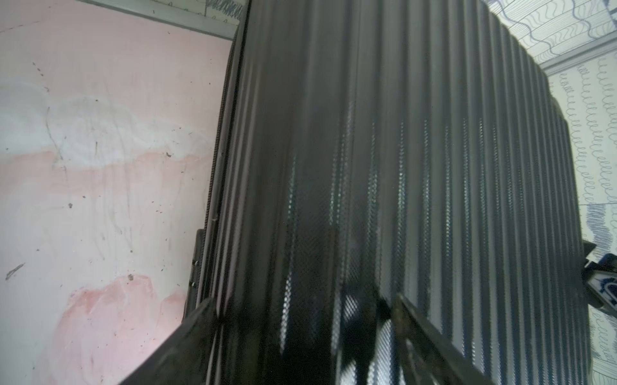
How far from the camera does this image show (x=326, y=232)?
0.272ft

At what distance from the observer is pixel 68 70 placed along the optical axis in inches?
8.46

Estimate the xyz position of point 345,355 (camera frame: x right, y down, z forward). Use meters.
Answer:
(0.015, 0.058, 0.080)

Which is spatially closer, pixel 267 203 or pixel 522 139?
pixel 267 203

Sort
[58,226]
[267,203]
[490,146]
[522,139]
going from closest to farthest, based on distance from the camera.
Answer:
[267,203] → [490,146] → [522,139] → [58,226]

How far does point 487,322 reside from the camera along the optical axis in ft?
0.415

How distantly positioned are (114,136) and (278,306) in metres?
0.259

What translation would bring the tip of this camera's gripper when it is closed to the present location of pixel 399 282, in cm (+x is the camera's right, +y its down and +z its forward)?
(4.2, -1.0, 0.2)

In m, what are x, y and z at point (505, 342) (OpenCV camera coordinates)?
(0.125, 0.090, 0.134)

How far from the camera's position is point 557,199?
0.645 feet

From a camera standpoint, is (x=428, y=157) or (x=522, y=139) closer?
(x=428, y=157)

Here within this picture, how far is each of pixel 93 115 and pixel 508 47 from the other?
0.391m

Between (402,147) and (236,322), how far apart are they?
0.103 m

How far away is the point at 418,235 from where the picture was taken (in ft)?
0.351

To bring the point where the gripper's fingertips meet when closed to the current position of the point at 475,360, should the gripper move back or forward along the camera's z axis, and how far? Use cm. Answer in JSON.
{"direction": "forward", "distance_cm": 2.3}

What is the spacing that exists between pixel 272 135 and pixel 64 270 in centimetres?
25.5

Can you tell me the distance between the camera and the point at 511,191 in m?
0.156

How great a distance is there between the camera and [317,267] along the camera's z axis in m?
0.080

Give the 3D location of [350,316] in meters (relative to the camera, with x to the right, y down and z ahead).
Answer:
(0.017, 0.046, 0.083)

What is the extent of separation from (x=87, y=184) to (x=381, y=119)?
0.275m

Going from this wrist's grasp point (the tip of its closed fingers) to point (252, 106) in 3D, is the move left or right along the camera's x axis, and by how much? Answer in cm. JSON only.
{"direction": "left", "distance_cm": 2.2}

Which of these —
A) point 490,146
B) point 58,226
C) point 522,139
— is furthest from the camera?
point 58,226

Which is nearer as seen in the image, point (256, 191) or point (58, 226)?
point (256, 191)

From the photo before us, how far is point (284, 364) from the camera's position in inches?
2.85

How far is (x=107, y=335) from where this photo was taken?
0.208 meters

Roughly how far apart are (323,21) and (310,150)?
5.4 centimetres

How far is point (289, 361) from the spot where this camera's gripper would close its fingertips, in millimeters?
23
